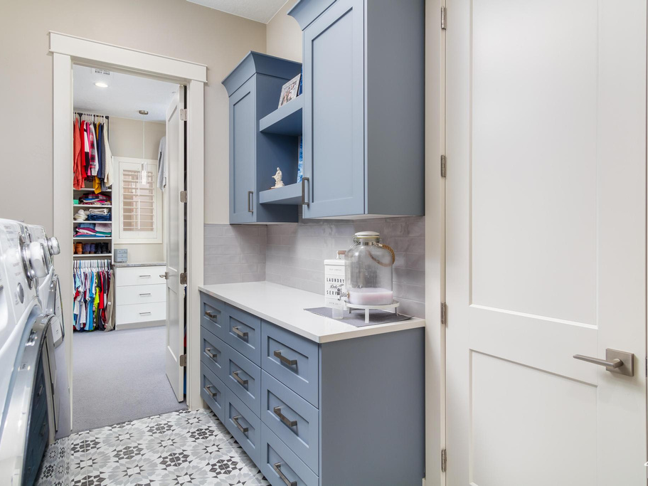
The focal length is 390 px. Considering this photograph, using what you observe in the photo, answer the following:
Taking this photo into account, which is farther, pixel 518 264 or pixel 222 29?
pixel 222 29

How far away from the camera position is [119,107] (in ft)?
16.1

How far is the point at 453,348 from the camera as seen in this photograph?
1610 mm

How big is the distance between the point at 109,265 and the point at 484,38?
5.17 m

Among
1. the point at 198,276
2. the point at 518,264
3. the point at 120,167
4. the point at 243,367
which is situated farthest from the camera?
the point at 120,167

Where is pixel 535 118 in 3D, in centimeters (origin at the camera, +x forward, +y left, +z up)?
(133, -70, 41)

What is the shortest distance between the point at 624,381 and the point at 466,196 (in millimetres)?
760

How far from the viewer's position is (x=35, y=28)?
2.19 meters

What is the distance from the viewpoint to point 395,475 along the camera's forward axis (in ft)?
5.27

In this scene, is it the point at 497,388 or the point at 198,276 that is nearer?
the point at 497,388

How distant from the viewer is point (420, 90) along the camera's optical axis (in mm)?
1703

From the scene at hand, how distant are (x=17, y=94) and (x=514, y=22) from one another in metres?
2.50

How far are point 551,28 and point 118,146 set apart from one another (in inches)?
215

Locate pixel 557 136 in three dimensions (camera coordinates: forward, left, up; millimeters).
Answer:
(1272, -739, 339)

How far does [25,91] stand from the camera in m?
2.16

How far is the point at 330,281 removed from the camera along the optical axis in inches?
71.6

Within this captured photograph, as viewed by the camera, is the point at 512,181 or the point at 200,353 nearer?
the point at 512,181

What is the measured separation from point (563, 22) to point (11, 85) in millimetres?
2640

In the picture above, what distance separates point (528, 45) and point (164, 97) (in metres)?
4.25

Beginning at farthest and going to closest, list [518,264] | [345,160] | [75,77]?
[75,77]
[345,160]
[518,264]

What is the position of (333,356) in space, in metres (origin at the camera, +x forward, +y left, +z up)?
(1.45, -0.03, -0.42)

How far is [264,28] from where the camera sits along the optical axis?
303 cm

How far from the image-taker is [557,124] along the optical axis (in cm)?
127
